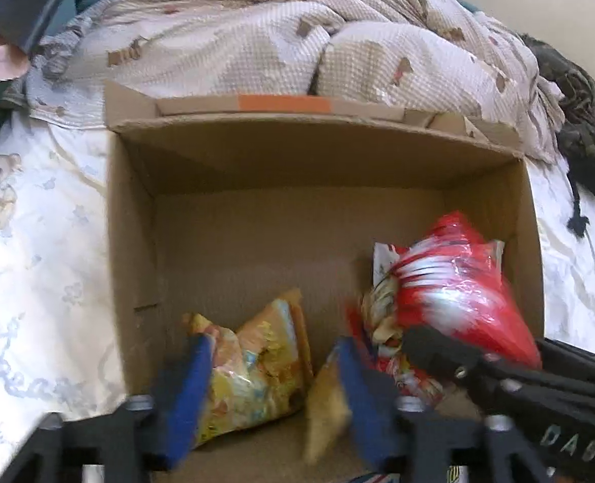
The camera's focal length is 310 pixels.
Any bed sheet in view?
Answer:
Yes.
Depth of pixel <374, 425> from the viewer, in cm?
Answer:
Approximately 7.1 cm.
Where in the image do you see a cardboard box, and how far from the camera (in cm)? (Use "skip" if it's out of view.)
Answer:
<322, 152>, 18.1 cm
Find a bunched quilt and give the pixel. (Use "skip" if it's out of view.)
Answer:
<271, 25>
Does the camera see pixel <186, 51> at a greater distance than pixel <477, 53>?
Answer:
No.
